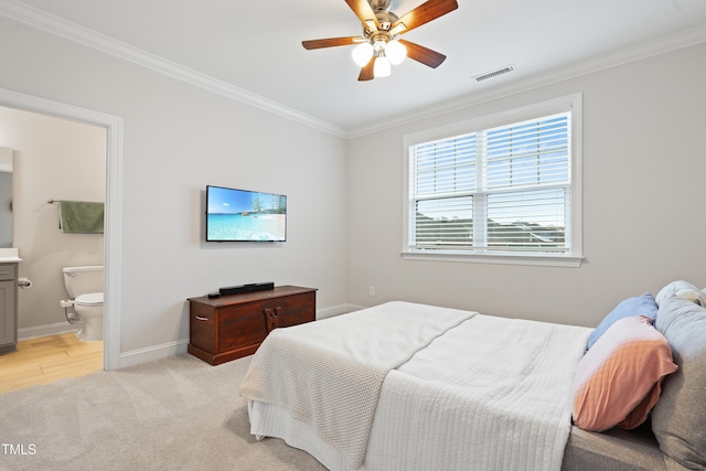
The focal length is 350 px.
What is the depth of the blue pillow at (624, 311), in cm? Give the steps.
Endpoints: (588, 336), (658, 308)
Actual size ≈ 37.2 cm
Size in the image = √((658 − 588)² + (336 − 308)²) = 75 px
Distance from the camera = focal length × actual size ÷ size in the image = 350 × 37.2 ÷ 75 = 173.6 cm
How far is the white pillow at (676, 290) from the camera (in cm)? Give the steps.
Endpoints: (654, 297), (703, 297)
Actual size ≈ 24.8 cm
Size in the image = 703 − 654 = 49 px
Distance from the camera = focal length × actual size ÷ size in the image = 350 × 24.8 ÷ 49 = 177.1 cm
